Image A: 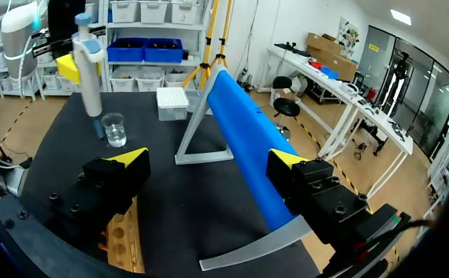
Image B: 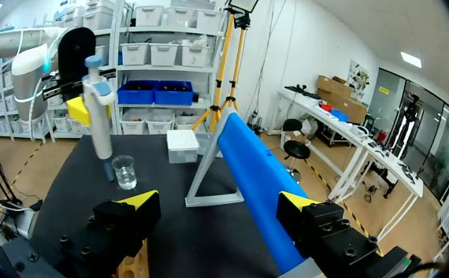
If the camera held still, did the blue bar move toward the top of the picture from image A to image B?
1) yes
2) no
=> 2
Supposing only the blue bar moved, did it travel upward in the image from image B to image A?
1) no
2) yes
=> 2
